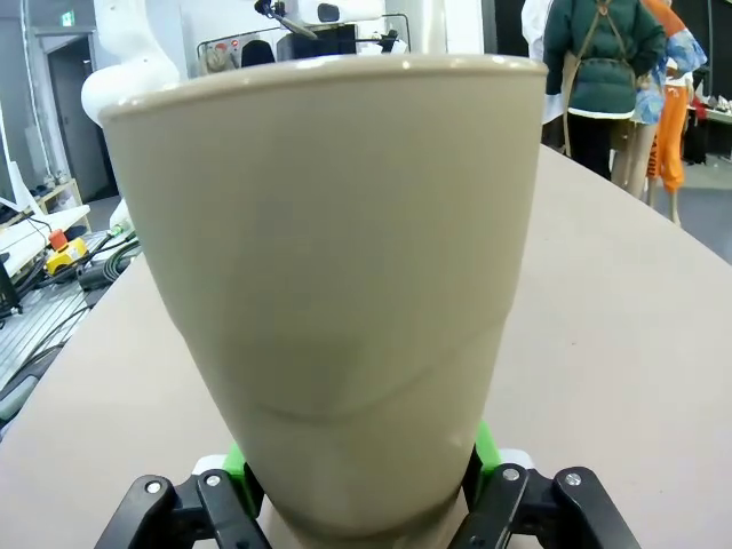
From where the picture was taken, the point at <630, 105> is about 143 centimetres away.
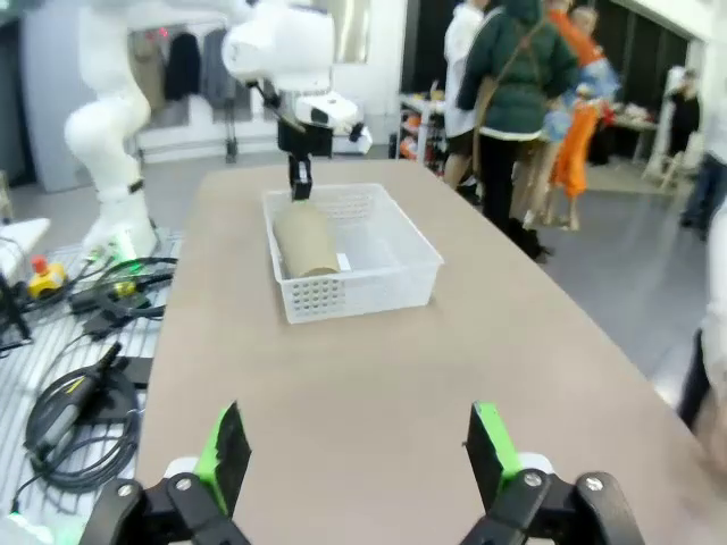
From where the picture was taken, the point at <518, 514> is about 8 centimetres away.
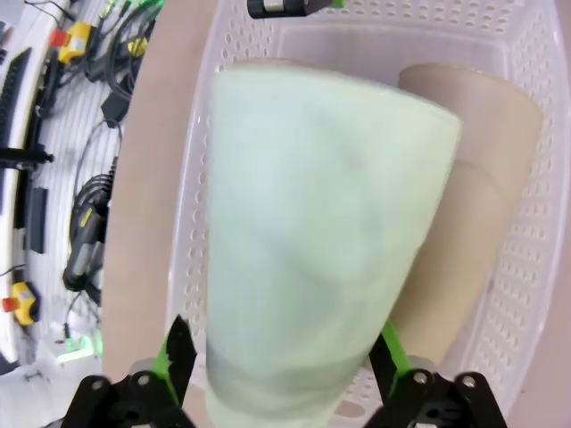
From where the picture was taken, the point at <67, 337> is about 49 centimetres away.
